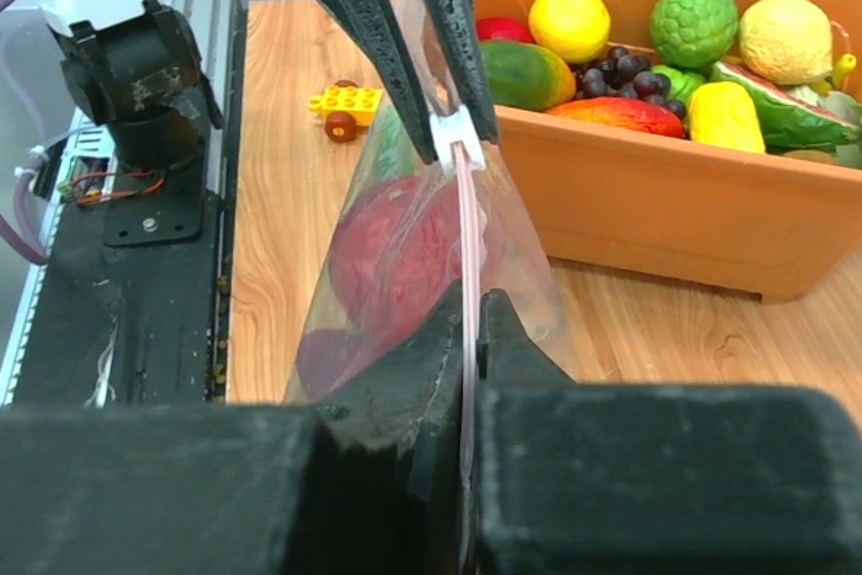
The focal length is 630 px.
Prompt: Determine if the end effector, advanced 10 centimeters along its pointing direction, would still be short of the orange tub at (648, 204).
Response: Yes.

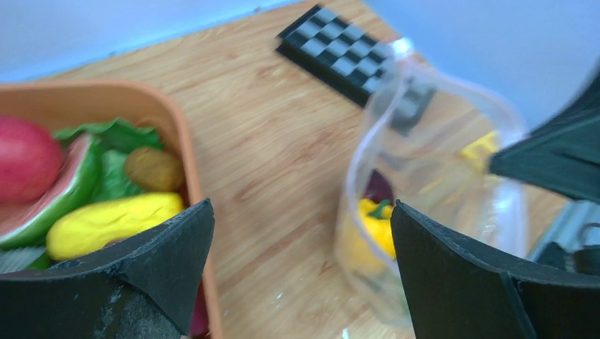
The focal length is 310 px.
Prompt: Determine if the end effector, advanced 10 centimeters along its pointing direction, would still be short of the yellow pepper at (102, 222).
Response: No.

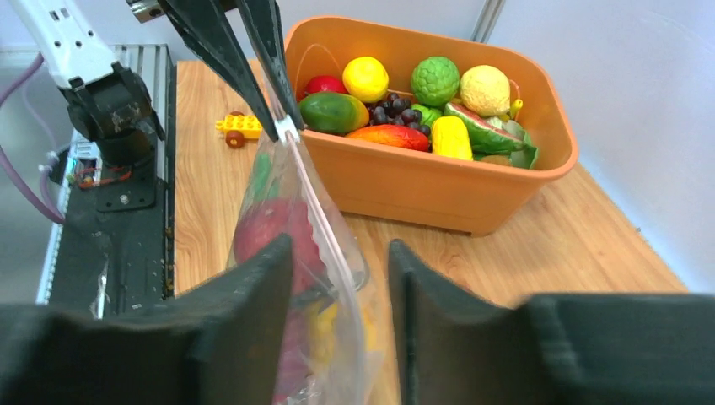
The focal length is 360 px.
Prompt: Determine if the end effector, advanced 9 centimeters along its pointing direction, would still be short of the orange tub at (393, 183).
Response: Yes.

